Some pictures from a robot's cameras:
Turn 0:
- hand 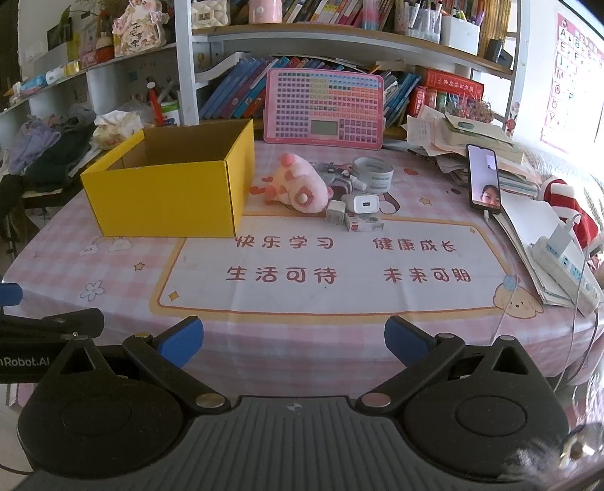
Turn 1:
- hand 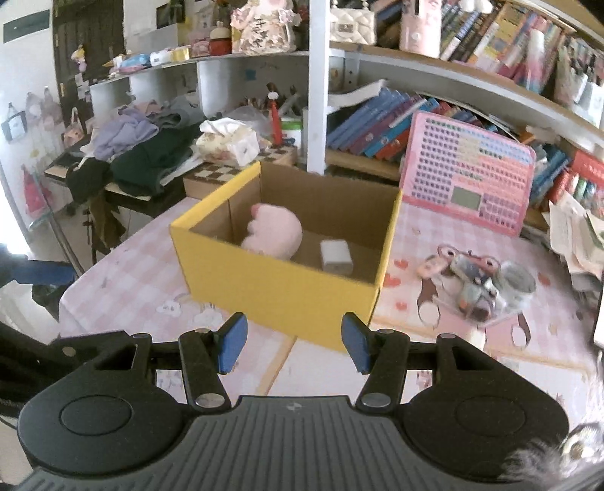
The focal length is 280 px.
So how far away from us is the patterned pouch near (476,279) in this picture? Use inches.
The camera is 13.5 inches from the patterned pouch near (476,279).
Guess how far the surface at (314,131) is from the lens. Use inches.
Close to 24.6 inches.
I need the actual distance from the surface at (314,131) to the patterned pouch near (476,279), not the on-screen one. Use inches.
approx 18.9 inches
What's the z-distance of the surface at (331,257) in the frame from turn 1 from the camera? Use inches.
Roughly 15.7 inches from the viewpoint.
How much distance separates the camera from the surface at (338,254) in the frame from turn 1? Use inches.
The depth is 15.9 inches.
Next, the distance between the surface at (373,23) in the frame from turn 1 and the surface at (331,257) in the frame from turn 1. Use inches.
It comes to 19.6 inches.
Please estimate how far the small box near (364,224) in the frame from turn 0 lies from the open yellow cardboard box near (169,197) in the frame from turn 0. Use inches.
Roughly 11.0 inches in a straight line.
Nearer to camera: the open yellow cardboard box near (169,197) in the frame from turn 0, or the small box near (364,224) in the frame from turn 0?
The open yellow cardboard box is nearer.
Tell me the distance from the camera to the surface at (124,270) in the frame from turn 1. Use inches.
About 16.2 inches.
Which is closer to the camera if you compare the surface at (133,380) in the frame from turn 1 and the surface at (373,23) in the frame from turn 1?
The surface at (133,380) in the frame from turn 1, by the look of it.
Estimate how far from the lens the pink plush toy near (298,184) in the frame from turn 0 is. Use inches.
That's 16.3 inches.
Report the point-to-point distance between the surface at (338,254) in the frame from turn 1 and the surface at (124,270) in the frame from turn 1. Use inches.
Best guess: 13.8 inches.
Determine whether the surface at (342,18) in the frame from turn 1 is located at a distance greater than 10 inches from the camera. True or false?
true
